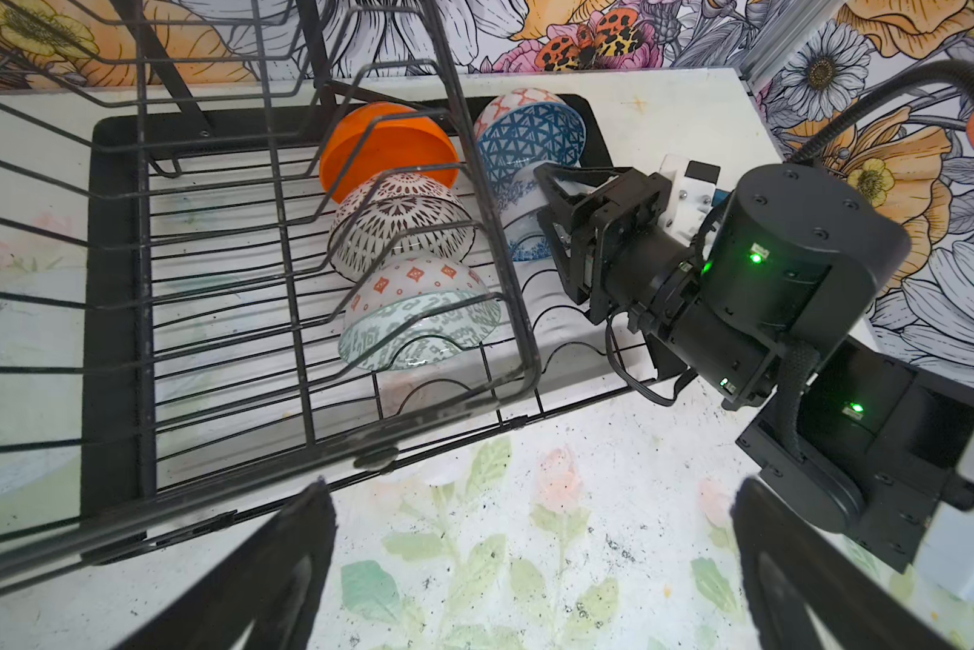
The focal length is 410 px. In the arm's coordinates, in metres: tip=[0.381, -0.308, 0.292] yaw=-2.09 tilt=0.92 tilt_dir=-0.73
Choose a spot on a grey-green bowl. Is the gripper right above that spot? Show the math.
Grey-green bowl: pixel (394, 314)
Where the gripper would land: (445, 484)
Error right in the image ≈ -0.048 m
Error up in the image ≈ 0.096 m
Image right, in the arm's axes = (cos(yaw), sin(yaw)) = (cos(-2.09), sin(-2.09)) = (-0.496, -0.868)
Image up, in the arm's axes = (-sin(yaw), cos(yaw)) = (0.868, -0.496)
Move = error right × image right + error up × image up = -0.048 × (-0.496, -0.868) + 0.096 × (0.868, -0.496) = (0.107, -0.006) m
New position = tip + move = (0.381, -0.308) + (0.107, -0.006) = (0.488, -0.314) m
Distance to move = √(0.107² + (-0.006)²) = 0.107 m
Lined up (within 0.02 m)? 0.107 ≥ 0.02, so no
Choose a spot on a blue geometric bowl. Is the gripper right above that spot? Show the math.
Blue geometric bowl: pixel (530, 137)
Where the gripper would land: (445, 484)
Error right in the image ≈ 0.044 m
Error up in the image ≈ 0.256 m
Image right, in the arm's axes = (cos(yaw), sin(yaw)) = (cos(-2.09), sin(-2.09)) = (-0.496, -0.868)
Image up, in the arm's axes = (-sin(yaw), cos(yaw)) = (0.868, -0.496)
Move = error right × image right + error up × image up = 0.044 × (-0.496, -0.868) + 0.256 × (0.868, -0.496) = (0.200, -0.165) m
New position = tip + move = (0.381, -0.308) + (0.200, -0.165) = (0.581, -0.473) m
Distance to move = √(0.200² + (-0.165)²) = 0.259 m
Lined up (within 0.02 m)? 0.259 ≥ 0.02, so no
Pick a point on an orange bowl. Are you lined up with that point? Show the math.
Orange bowl: pixel (385, 140)
Where the gripper would land: (445, 484)
Error right in the image ≈ -0.071 m
Error up in the image ≈ 0.228 m
Image right, in the arm's axes = (cos(yaw), sin(yaw)) = (cos(-2.09), sin(-2.09)) = (-0.496, -0.868)
Image up, in the arm's axes = (-sin(yaw), cos(yaw)) = (0.868, -0.496)
Move = error right × image right + error up × image up = -0.071 × (-0.496, -0.868) + 0.228 × (0.868, -0.496) = (0.233, -0.051) m
New position = tip + move = (0.381, -0.308) + (0.233, -0.051) = (0.614, -0.359) m
Distance to move = √(0.233² + (-0.051)²) = 0.239 m
Lined up (within 0.02 m)? 0.239 ≥ 0.02, so no
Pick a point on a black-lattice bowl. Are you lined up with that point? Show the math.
Black-lattice bowl: pixel (397, 219)
Where the gripper would land: (445, 484)
Error right in the image ≈ -0.054 m
Error up in the image ≈ 0.161 m
Image right, in the arm's axes = (cos(yaw), sin(yaw)) = (cos(-2.09), sin(-2.09)) = (-0.496, -0.868)
Image up, in the arm's axes = (-sin(yaw), cos(yaw)) = (0.868, -0.496)
Move = error right × image right + error up × image up = -0.054 × (-0.496, -0.868) + 0.161 × (0.868, -0.496) = (0.167, -0.033) m
New position = tip + move = (0.381, -0.308) + (0.167, -0.033) = (0.548, -0.341) m
Distance to move = √(0.167² + (-0.033)²) = 0.170 m
Lined up (within 0.02 m)? 0.170 ≥ 0.02, so no
